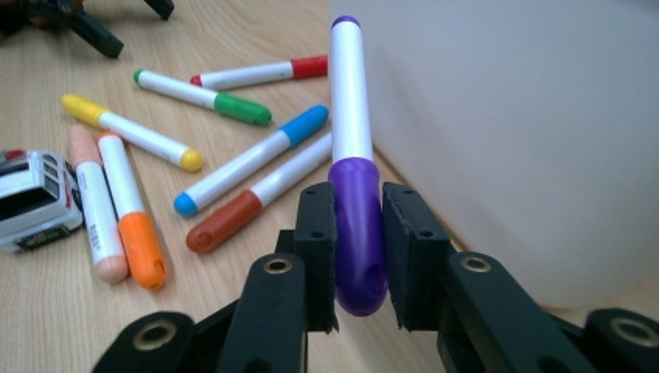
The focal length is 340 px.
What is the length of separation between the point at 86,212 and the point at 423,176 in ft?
0.654

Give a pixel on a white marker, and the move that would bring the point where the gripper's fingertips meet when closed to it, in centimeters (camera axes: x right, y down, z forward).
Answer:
(353, 146), offset (0.0, -2.2, 1.4)

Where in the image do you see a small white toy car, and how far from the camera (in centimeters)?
[31,199], 17.8 centimeters

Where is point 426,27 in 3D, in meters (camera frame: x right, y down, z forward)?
(0.045, -0.074, 0.155)

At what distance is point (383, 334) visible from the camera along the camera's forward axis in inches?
6.67

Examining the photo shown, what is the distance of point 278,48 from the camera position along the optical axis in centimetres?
35.5

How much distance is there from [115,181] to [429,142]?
0.191 metres

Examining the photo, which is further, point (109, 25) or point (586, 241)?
point (109, 25)

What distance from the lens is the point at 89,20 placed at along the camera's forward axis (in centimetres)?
30.1

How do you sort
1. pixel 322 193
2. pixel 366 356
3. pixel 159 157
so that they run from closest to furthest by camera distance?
pixel 322 193
pixel 366 356
pixel 159 157

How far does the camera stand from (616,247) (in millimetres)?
128

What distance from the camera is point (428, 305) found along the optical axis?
7.7 cm

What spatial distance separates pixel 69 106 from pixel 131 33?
0.153 metres

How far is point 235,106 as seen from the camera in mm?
264

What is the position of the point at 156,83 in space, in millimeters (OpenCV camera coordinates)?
(-146, -88, 284)

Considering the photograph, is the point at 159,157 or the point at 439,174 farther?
the point at 159,157

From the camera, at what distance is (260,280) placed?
0.211 ft

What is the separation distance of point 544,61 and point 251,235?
16.6cm

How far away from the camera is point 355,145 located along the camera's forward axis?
12.8 cm

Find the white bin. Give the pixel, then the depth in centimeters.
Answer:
(529, 132), 13.2 centimeters
